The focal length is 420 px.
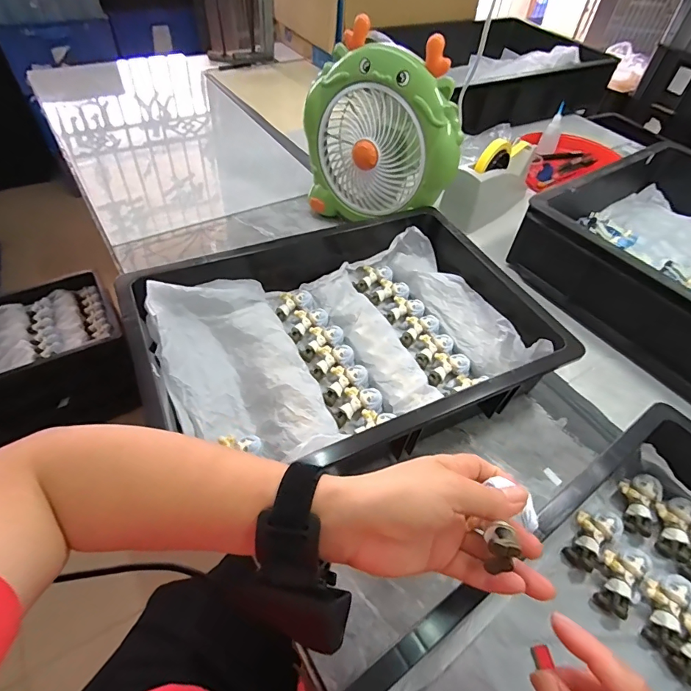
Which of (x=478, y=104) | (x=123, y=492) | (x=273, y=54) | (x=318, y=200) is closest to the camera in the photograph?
(x=123, y=492)

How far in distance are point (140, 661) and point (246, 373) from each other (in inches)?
12.80

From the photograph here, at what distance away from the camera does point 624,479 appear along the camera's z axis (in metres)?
0.44

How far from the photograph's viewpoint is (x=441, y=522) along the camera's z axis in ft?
0.75

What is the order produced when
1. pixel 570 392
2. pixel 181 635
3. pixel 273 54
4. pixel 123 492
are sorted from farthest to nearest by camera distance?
pixel 273 54 > pixel 570 392 > pixel 181 635 > pixel 123 492

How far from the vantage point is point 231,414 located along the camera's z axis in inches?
18.44

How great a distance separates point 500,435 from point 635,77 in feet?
8.09

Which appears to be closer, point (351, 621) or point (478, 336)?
point (351, 621)

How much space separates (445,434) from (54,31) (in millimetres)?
2808

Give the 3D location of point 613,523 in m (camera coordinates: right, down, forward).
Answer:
(0.254, 0.168, 0.398)

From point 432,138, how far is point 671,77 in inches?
77.81

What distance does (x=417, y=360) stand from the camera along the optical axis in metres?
0.52

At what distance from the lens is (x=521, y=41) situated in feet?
4.13

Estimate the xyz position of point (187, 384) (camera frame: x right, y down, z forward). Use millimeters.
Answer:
(-169, 42, 450)

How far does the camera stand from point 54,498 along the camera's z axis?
0.756ft

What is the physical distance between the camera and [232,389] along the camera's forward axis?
0.47m

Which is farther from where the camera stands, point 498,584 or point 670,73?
point 670,73

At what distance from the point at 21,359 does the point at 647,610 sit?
155.9 cm

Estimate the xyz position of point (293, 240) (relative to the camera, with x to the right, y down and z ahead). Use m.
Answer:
(-0.066, -0.135, 0.536)

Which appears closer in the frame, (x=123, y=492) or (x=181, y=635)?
(x=123, y=492)

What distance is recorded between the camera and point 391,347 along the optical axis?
0.51 m

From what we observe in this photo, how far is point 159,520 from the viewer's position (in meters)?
0.25

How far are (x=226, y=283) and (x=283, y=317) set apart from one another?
0.08m
